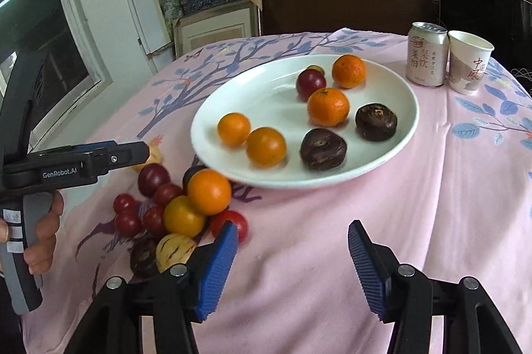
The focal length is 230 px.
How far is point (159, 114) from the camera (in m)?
0.365
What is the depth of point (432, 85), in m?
0.287
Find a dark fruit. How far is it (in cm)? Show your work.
Pixel: (322, 151)
Edge pixels: (301, 146), (345, 154)
Size in the image = sqrt((345 - 301)^2 + (154 - 146)^2) = 45 px
Actual size: about 3.9 cm
Depth = focal length * actual size / size in the image = 230 * 3.9 / 45 = 19.9 cm
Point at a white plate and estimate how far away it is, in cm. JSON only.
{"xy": [264, 93], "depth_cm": 32.5}
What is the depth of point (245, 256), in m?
0.170
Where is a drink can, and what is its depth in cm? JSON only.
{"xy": [428, 40], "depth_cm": 24.4}
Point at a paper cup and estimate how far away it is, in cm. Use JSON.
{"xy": [470, 50], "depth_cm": 21.2}
